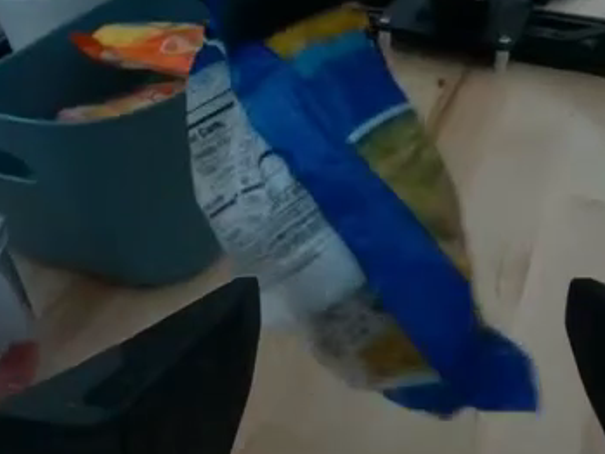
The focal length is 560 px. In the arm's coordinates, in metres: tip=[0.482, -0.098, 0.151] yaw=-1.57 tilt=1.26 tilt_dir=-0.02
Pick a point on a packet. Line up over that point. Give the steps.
Packet: pixel (333, 224)
Going straight down, the gripper lands at: (424, 309)
Gap right in the picture ≈ -0.018 m
Gap up in the picture ≈ 0.002 m
Picture right, in the arm's axes = (cos(yaw), sin(yaw)) = (cos(-1.57), sin(-1.57)) = (0.001, -1.000)
Picture up, in the arm's axes = (-sin(yaw), cos(yaw)) = (1.000, 0.001)
Move = gap right · picture right + gap up · picture up = -0.018 · (0.001, -1.000) + 0.002 · (1.000, 0.001) = (0.002, 0.018) m
Goal = tip + move = (0.482, -0.098) + (0.002, 0.018) = (0.484, -0.080) m
Distance to move = √(0.002² + 0.018²) = 0.018 m
Lined up already (within 0.02 m)? 0.018 < 0.02, so yes
